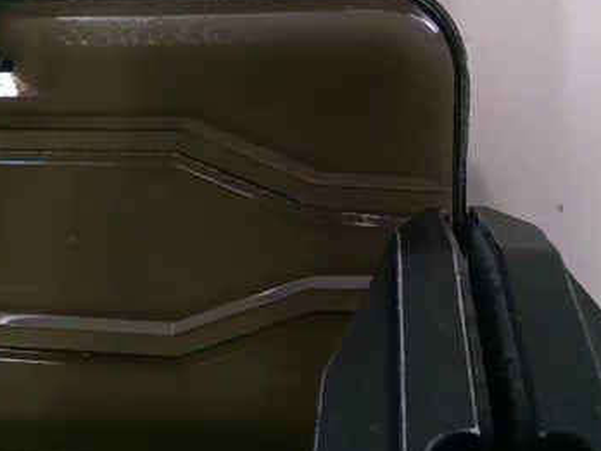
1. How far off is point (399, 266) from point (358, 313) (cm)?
0.8cm.
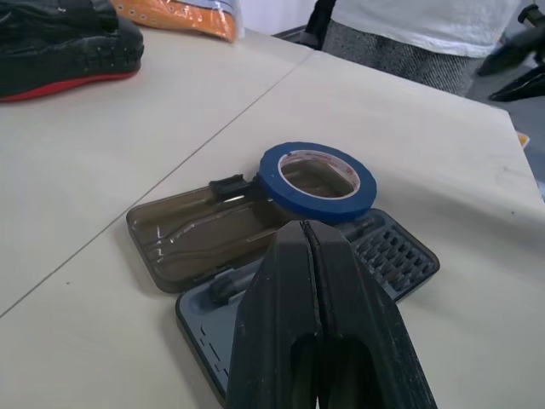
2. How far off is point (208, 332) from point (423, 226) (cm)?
23.3cm.
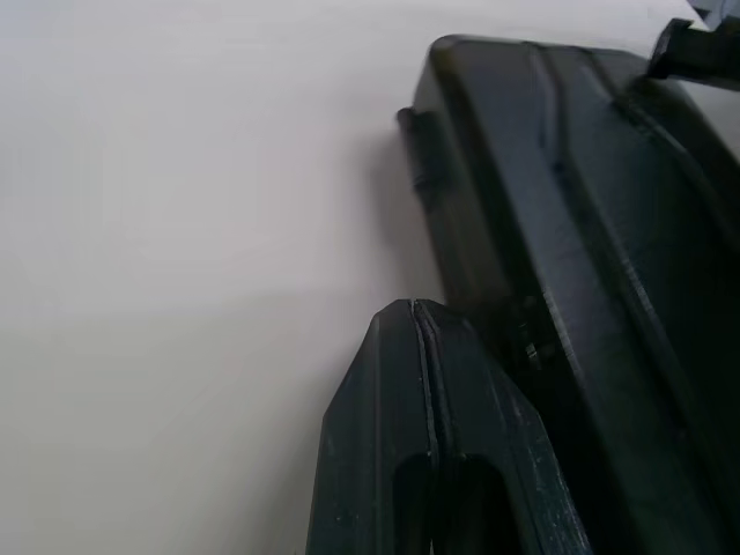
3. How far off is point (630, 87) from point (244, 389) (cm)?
12.5cm.
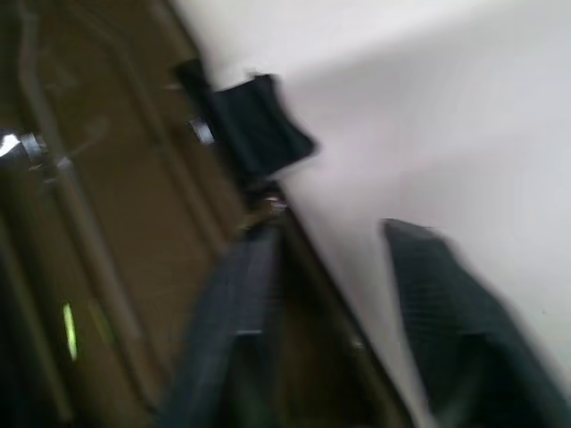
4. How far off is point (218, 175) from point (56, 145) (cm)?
5.3cm.
